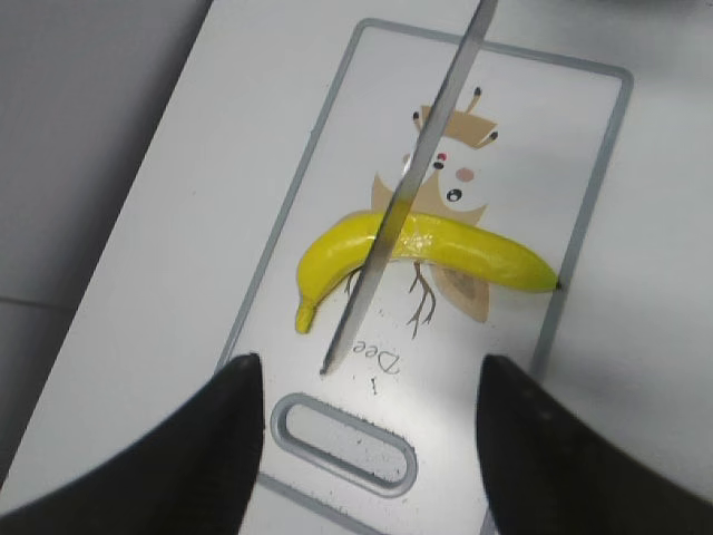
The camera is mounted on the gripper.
Suppose the banana seen at (490, 251) and a cup placed at the exact middle of the image trade positions. Which way does the cup travel, right or left?
Answer: right
Is the banana seen at (490, 251) lost if only the left half of the frame is kept?
Answer: yes
